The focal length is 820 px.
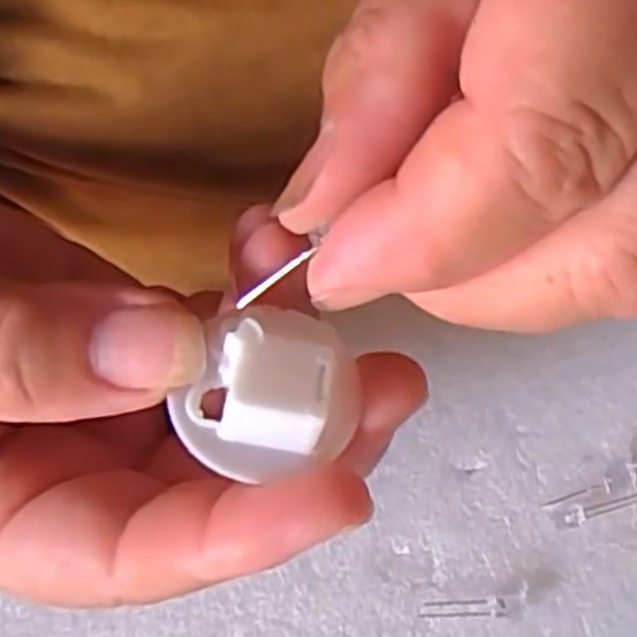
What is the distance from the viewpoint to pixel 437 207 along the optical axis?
0.323 ft

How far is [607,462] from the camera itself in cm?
21.1

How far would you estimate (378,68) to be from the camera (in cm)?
11.1

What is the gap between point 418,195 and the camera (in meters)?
0.100

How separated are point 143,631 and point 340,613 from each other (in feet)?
0.151

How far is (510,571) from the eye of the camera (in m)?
0.205

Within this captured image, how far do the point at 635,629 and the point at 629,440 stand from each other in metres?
0.045

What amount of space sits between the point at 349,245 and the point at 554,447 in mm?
128

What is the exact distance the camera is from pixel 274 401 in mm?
132

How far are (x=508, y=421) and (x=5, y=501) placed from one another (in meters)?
0.124

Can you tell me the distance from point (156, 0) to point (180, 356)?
0.389 feet

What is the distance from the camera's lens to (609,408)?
217 mm

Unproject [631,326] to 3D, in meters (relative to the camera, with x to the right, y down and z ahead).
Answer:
(0.088, 0.002, 0.225)

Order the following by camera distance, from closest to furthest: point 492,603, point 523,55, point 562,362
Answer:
point 523,55
point 492,603
point 562,362

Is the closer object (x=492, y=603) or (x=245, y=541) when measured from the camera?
(x=245, y=541)

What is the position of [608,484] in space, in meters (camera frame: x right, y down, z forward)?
(0.074, 0.041, 0.207)

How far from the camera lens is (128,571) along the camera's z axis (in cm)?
14.3

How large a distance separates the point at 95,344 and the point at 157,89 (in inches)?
4.10

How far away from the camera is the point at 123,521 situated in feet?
0.480

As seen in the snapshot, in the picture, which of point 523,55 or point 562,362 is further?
point 562,362

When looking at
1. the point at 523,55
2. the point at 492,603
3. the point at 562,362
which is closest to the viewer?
the point at 523,55

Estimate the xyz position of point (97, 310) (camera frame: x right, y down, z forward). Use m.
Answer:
(-0.037, -0.002, 0.143)

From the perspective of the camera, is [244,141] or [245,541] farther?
[244,141]
